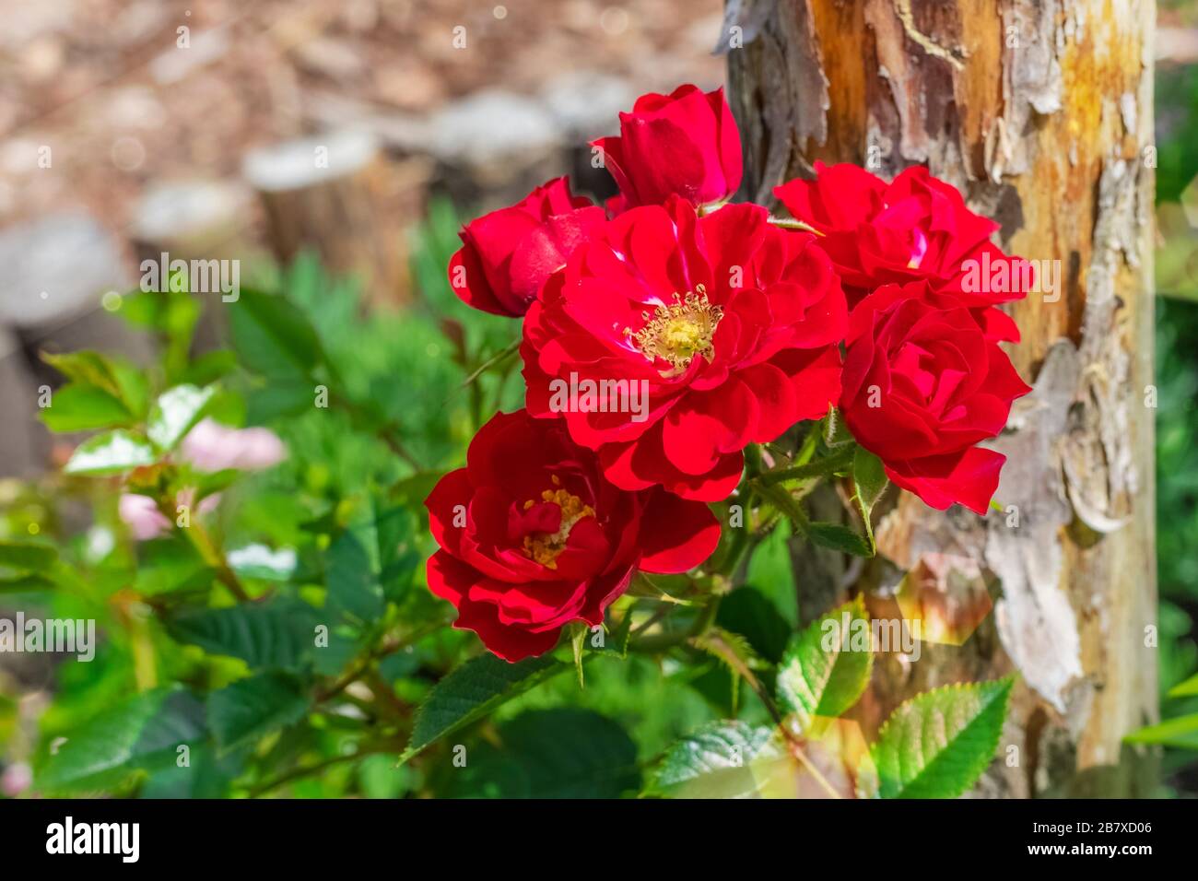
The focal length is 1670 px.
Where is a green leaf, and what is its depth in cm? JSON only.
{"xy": [552, 757], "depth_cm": 41.9}
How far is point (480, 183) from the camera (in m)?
1.017
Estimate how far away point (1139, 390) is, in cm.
41.5
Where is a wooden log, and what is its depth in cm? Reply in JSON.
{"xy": [340, 206], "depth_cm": 98.3}
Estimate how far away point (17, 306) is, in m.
0.931
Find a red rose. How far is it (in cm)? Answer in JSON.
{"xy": [687, 342], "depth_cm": 31.7}
